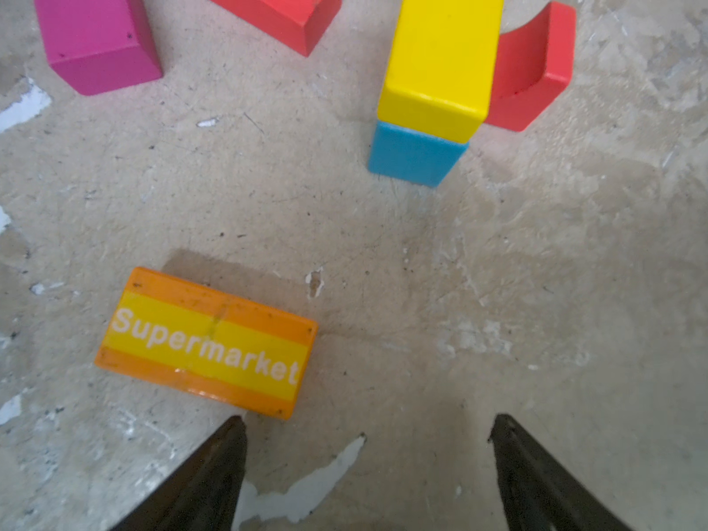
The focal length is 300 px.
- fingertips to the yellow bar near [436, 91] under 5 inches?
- yes
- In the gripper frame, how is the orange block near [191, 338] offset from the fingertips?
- 2.0 inches to the left, 1.1 inches up, 0.4 inches forward
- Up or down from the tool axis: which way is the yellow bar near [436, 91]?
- up
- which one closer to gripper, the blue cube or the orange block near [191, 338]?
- the orange block
